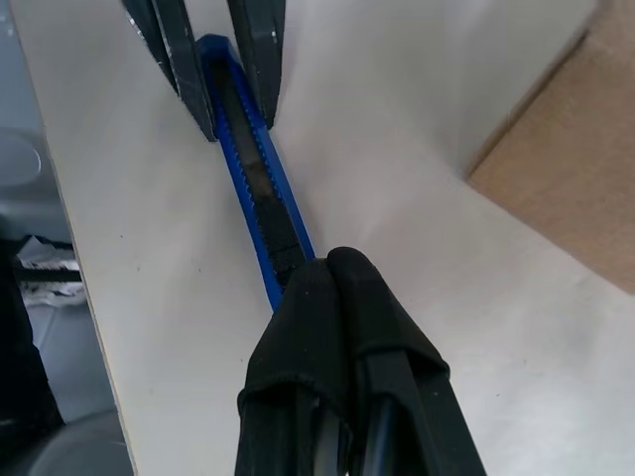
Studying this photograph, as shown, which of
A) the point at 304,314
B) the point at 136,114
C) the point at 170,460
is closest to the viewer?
the point at 304,314

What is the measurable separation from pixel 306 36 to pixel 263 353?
0.383ft

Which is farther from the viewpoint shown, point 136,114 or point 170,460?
point 136,114

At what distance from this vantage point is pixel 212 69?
0.13m

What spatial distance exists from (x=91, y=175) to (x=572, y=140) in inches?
5.34

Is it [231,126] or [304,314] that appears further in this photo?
[231,126]

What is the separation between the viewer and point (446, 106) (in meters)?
0.13

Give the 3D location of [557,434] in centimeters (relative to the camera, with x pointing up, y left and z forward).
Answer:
(-5.1, -6.3, 9.8)

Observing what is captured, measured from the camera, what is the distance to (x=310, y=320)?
64 millimetres

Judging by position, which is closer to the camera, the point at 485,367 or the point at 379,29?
the point at 485,367

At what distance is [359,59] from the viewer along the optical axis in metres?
0.13

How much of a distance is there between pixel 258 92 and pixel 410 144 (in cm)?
5.0

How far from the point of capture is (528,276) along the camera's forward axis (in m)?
0.11

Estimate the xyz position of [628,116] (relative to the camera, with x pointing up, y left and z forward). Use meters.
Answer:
(0.022, -0.059, 0.072)

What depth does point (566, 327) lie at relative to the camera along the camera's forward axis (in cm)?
10.5

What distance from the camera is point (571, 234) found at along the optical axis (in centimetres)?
10.6

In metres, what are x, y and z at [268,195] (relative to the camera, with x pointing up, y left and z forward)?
(0.012, 0.012, 0.114)

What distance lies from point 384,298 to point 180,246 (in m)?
0.07

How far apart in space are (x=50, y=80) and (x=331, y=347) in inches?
5.72

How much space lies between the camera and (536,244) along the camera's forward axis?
0.11 m

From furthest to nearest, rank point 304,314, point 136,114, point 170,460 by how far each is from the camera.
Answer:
1. point 136,114
2. point 170,460
3. point 304,314

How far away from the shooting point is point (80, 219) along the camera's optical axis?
0.12m

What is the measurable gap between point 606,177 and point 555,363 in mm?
50
